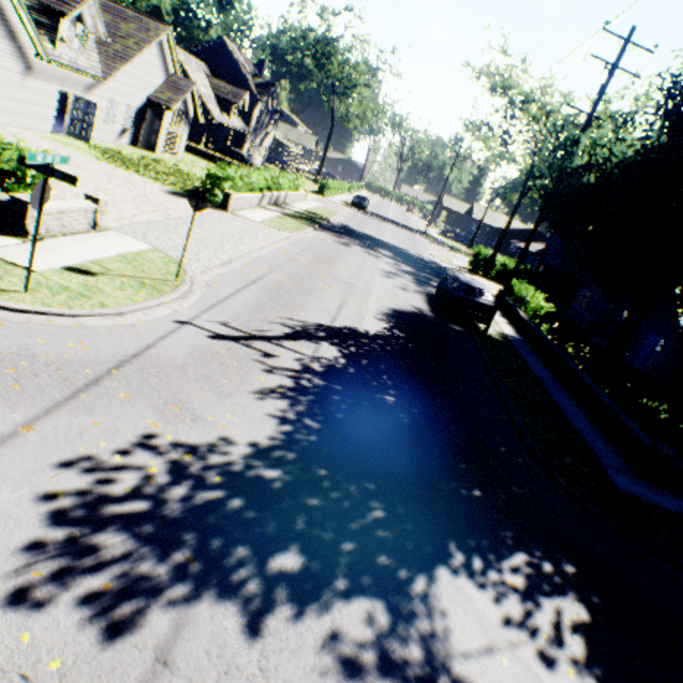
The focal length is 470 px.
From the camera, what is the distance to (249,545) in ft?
18.0

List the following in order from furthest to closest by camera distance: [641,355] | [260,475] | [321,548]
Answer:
[641,355] > [260,475] > [321,548]

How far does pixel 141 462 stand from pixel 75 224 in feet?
29.6

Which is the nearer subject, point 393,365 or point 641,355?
point 393,365

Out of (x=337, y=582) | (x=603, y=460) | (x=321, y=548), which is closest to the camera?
(x=337, y=582)

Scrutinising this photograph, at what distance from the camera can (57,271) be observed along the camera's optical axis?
1012 centimetres

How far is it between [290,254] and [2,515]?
52.9ft

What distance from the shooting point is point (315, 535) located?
5.94 meters

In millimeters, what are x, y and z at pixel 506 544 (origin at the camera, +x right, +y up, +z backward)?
(2544, -3091, -7024)

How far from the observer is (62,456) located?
5788 millimetres

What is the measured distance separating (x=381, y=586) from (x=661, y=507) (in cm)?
802

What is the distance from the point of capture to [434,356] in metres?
14.3

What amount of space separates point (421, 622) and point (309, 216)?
3059cm

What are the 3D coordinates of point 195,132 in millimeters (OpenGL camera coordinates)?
(-12957, 18984, -43494)

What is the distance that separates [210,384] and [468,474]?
4.89m

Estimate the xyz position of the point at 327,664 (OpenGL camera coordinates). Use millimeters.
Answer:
(-102, -3026, -4519)

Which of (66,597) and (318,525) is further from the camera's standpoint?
(318,525)

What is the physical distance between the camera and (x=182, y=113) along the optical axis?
118ft

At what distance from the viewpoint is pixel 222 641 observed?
14.5 feet

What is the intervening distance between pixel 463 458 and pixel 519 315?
1674cm

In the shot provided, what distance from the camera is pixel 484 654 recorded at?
202 inches

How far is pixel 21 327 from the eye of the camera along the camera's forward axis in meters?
7.95

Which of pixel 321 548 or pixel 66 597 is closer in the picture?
pixel 66 597
